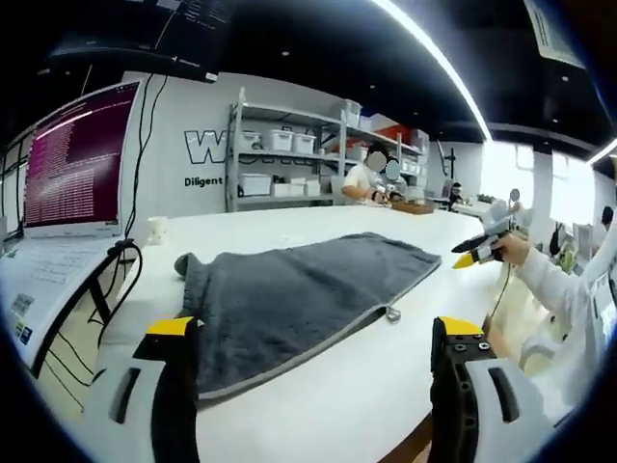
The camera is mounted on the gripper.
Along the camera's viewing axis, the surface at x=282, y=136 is 87.3 in out.
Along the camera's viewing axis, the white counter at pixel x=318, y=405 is 5.7 in out.
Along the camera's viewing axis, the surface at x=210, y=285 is 13.4 in out.
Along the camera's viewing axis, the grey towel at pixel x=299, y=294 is 13.5 in out.
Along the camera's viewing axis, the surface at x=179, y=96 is 71.4 in out.
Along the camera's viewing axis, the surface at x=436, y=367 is 2.7 in out.
